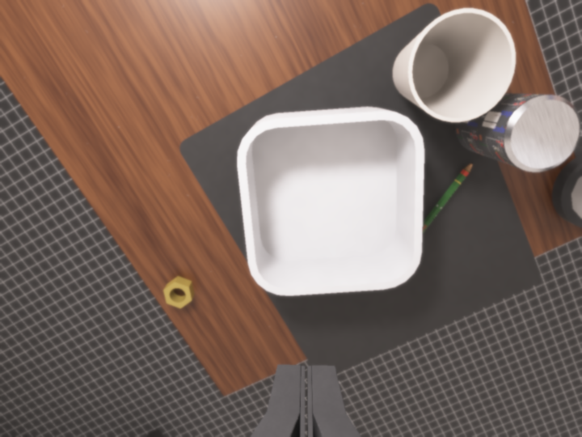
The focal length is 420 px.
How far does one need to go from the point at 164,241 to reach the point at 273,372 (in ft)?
0.768

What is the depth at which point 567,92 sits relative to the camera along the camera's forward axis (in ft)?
4.383

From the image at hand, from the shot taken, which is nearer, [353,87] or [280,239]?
[353,87]

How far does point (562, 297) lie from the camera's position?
1557 millimetres

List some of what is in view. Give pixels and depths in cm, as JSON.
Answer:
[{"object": "pencil", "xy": [446, 197], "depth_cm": 49.4}, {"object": "bin", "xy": [332, 200], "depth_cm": 50.0}, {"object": "nut", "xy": [177, 299], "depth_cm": 53.3}, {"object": "can", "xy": [524, 131], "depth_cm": 35.9}, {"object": "cup", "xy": [457, 65], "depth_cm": 43.7}]

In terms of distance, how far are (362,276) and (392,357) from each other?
129.7cm

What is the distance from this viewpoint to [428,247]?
1.712 ft

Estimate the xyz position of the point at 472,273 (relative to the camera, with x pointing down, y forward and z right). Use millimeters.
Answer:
(69, 533, 231)

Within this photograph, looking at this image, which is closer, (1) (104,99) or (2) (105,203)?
(1) (104,99)

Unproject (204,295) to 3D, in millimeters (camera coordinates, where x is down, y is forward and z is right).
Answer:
(100, 542, -111)

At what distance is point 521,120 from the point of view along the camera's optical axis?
35.6 centimetres

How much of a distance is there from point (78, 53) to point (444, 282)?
0.507m

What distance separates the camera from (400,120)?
39.7cm

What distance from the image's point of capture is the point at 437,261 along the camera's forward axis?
528 mm

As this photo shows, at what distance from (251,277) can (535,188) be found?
361 millimetres

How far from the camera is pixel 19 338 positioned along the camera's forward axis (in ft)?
5.241

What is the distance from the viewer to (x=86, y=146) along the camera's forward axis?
483mm

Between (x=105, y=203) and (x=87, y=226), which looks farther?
(x=87, y=226)
